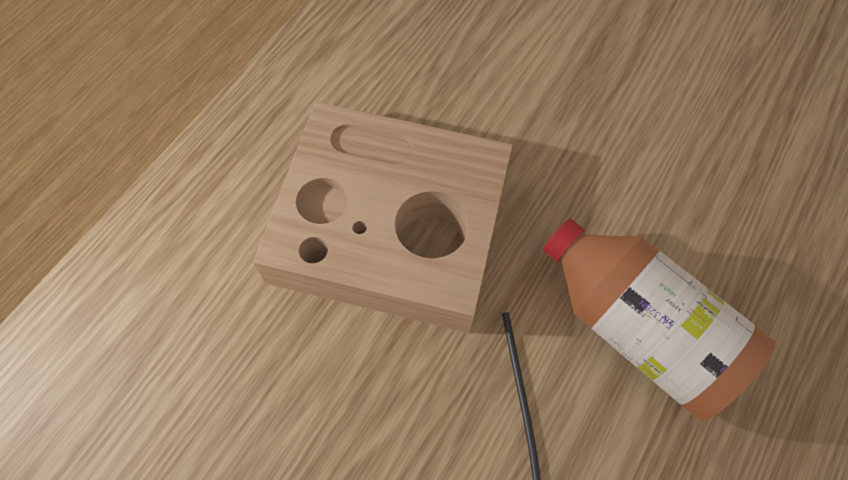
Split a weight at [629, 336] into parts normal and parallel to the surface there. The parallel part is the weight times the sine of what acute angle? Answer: 64 degrees
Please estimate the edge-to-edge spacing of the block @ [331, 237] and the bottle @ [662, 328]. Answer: 37 millimeters
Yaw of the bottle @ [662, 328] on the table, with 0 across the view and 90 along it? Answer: 44 degrees
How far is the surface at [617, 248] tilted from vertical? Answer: 52 degrees
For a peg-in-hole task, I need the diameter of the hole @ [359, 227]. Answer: 10 millimeters
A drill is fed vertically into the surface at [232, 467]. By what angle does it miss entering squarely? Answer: 0 degrees
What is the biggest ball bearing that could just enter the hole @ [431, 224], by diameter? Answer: 52 millimeters
